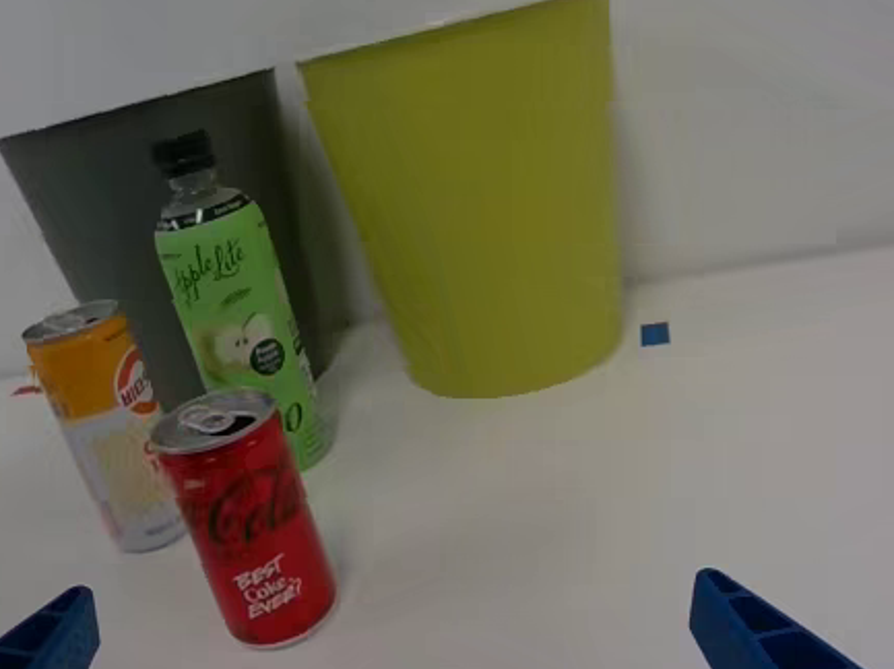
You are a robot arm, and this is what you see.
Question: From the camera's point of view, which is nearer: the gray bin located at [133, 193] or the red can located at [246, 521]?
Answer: The red can.

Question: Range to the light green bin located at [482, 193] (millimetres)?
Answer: About 464 millimetres.

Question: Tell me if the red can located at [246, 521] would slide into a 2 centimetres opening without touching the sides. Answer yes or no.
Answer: No.

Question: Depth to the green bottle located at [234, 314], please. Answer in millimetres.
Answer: About 449 millimetres.

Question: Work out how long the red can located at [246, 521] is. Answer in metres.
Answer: About 0.114 metres.

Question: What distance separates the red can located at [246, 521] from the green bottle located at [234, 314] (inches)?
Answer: About 6.2 inches.

